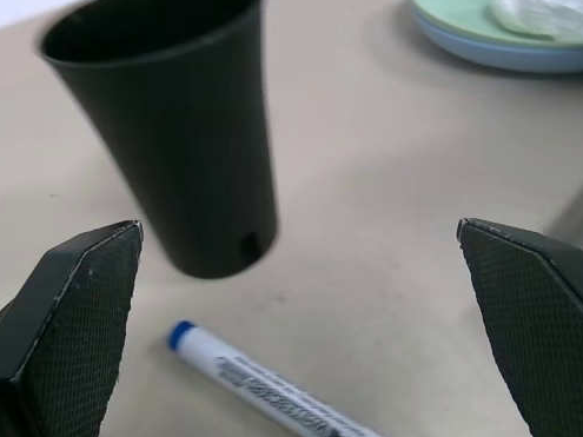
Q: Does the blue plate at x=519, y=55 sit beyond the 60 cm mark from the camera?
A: no
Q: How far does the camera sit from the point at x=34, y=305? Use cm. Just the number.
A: 6.3
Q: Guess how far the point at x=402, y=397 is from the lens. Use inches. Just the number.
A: 6.3
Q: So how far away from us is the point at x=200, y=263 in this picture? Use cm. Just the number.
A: 19.7
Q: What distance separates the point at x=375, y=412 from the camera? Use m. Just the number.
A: 0.158
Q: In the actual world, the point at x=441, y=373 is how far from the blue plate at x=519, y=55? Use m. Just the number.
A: 0.202
